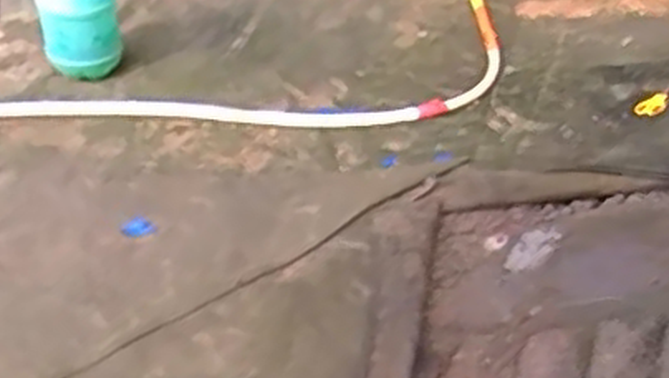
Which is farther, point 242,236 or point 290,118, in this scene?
point 290,118

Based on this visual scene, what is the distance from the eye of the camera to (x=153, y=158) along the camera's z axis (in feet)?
5.156

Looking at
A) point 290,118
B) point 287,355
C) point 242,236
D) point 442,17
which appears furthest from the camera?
point 442,17

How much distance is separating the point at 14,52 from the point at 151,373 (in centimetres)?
86.3

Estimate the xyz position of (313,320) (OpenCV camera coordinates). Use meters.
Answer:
(-0.025, 0.171, 1.273)

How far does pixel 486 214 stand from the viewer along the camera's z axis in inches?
55.46

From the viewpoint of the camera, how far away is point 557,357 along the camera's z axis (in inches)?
44.41

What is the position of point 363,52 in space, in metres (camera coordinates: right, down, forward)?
(0.056, -0.255, 1.833)

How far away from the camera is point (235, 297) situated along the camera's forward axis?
1.320 meters

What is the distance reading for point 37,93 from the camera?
5.794 feet

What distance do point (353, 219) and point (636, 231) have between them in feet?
1.382

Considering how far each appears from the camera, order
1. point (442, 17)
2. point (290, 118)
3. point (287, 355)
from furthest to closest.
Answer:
point (442, 17) > point (290, 118) > point (287, 355)

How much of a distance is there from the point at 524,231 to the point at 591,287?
0.513 ft

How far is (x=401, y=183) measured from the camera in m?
1.532

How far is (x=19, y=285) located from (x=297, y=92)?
25.64 inches

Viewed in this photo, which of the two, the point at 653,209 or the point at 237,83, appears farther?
the point at 237,83

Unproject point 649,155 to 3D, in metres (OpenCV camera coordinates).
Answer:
(0.490, -0.053, 1.469)

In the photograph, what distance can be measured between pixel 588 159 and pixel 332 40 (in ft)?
2.026

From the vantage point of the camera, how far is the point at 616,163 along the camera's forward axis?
1.416m

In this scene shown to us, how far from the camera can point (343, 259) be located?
1380mm

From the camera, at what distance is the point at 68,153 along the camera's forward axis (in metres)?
1.605

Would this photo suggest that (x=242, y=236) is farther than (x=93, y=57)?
No

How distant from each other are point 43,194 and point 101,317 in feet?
0.955
